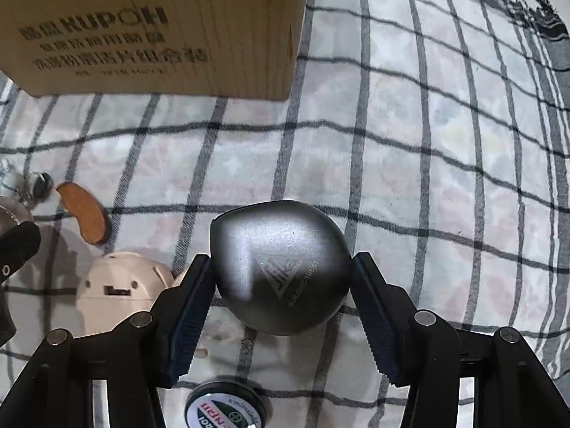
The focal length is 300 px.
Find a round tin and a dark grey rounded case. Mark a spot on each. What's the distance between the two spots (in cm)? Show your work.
Round tin: at (225, 414), depth ≈ 13.4 cm
Dark grey rounded case: at (282, 267), depth ≈ 10.0 cm
Difference in the image plane ≈ 10.9 cm
Depth difference = 13.4 − 10.0 = 3.4 cm
Total distance = √(difference in the image plane² + depth difference²) = √(10.9² + 3.4²) = 11.4 cm
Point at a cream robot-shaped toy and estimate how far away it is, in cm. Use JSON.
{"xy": [119, 286], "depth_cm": 13.6}
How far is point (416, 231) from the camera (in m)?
0.184
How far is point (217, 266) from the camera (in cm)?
10.5
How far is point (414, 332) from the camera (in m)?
0.069
